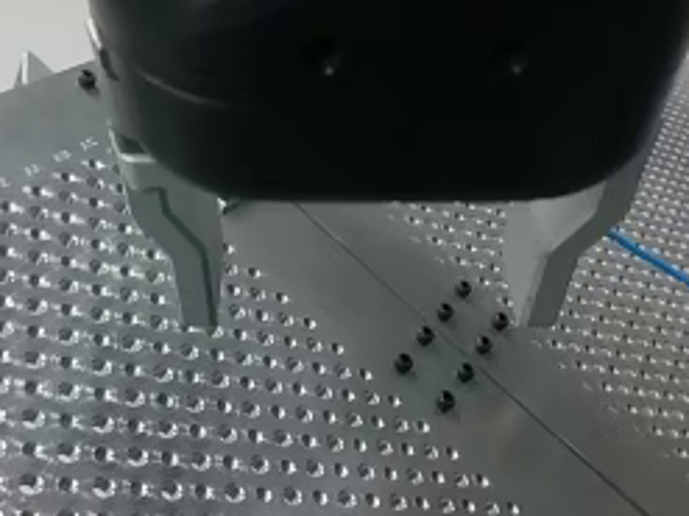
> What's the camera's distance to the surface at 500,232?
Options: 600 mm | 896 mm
600 mm
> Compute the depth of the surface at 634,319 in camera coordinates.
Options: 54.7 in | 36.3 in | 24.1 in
24.1 in
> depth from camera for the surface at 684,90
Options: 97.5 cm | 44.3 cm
97.5 cm
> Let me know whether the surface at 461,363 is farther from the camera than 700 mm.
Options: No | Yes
No
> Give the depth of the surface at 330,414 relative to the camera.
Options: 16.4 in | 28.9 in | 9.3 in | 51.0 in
16.4 in
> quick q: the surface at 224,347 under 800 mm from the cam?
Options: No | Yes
Yes
